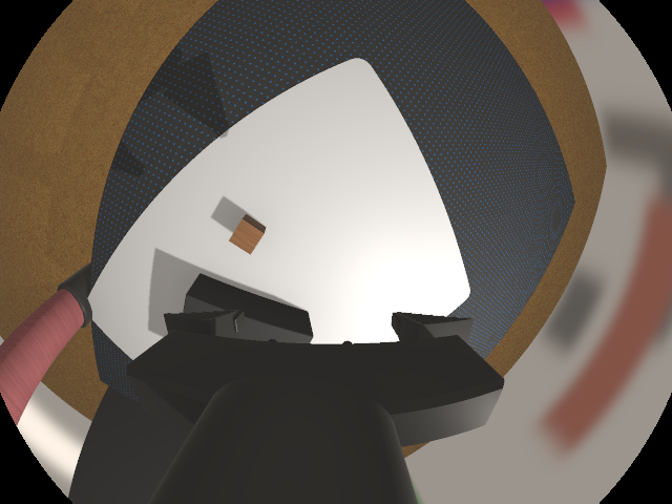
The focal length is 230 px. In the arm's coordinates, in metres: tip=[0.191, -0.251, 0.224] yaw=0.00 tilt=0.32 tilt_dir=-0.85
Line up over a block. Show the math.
Block: pixel (248, 234)
Where the gripper would land: (299, 250)
Error right in the image ≈ -0.055 m
Error up in the image ≈ 0.031 m
Image right, in the arm's axes = (cos(yaw), sin(yaw)) = (cos(0.00), sin(0.00)) = (1.000, 0.000)
Image up, in the arm's axes = (-sin(yaw), cos(yaw)) = (0.000, 1.000)
Move = error right * image right + error up * image up = -0.055 * (1.000, 0.000) + 0.031 * (0.000, 1.000) = (-0.055, 0.031) m
New position = tip + move = (0.191, -0.251) + (-0.055, 0.031) = (0.136, -0.220) m
Length of the move = sqrt((-0.055)^2 + 0.031^2) = 0.063 m
Lined up before moving (within 0.02 m)? 0.063 >= 0.02, so no
